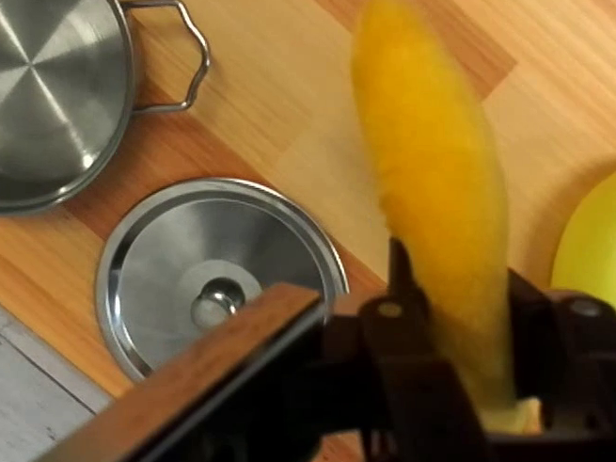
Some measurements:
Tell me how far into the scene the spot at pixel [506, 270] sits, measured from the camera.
14.9 cm.
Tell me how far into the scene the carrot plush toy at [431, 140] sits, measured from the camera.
15.4 cm.
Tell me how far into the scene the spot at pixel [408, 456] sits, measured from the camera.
8.1 cm.
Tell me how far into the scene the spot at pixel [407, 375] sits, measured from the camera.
9.9 cm.
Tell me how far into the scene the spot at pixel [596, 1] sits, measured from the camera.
22.9 cm.
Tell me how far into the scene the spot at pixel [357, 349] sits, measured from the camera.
12.3 cm.
